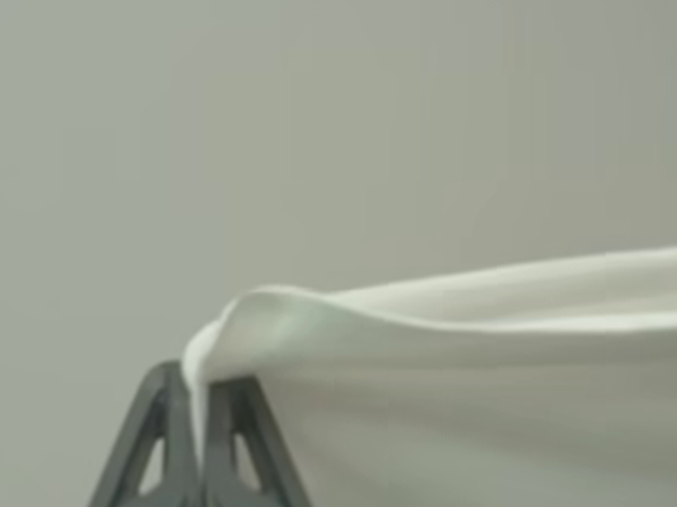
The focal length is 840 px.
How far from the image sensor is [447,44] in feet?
1.344

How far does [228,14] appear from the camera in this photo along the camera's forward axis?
1.224ft

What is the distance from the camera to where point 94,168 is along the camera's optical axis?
36.6 centimetres

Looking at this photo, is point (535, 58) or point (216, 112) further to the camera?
point (535, 58)

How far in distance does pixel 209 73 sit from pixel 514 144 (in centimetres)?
15.5

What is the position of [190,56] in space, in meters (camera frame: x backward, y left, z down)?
(-0.370, 0.066, -0.088)

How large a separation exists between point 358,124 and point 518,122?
0.082 meters

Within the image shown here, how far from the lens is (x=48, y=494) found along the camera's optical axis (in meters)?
0.377

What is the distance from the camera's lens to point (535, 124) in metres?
0.436

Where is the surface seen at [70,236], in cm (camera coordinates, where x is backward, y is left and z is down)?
(-36.7, 12.2, -0.9)

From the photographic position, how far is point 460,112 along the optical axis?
1.373 feet

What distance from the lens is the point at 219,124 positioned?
0.378 m

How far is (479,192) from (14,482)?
10.53 inches

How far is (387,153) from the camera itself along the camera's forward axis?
409 millimetres

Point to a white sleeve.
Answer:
(613,426)

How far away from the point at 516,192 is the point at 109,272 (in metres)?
0.204
